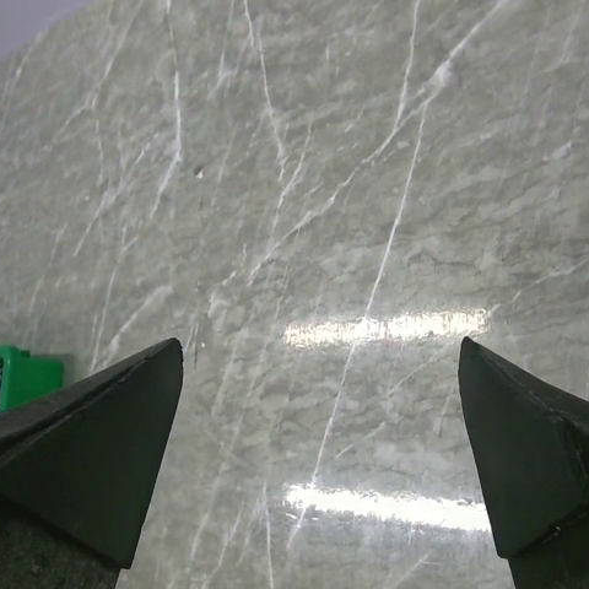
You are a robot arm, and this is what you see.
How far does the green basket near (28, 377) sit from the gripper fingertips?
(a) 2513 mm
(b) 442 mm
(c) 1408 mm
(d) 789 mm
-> b
